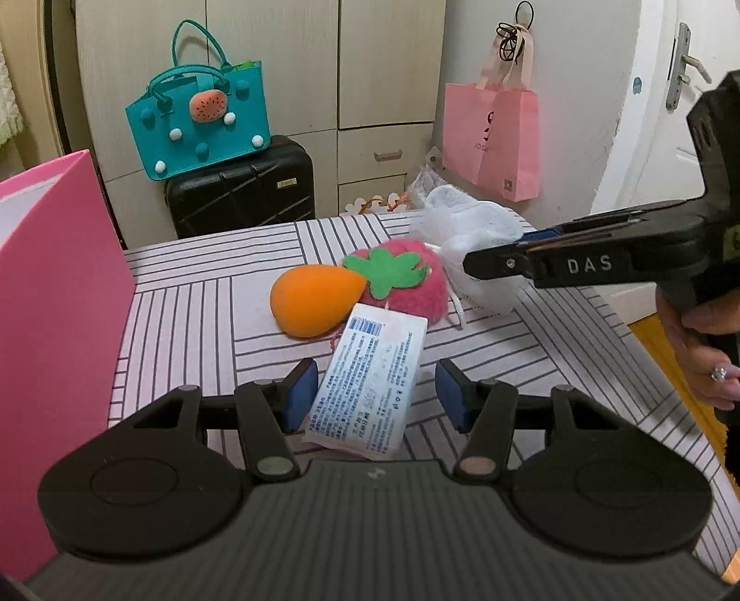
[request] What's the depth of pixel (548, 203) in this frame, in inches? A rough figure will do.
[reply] 28 in
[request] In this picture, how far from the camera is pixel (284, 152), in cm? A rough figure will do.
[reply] 74 cm
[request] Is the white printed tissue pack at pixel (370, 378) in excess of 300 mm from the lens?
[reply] no
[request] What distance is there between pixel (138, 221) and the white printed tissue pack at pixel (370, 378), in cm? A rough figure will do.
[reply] 98 cm
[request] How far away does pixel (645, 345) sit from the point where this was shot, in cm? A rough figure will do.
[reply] 101 cm
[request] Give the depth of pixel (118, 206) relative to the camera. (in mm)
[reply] 759 mm
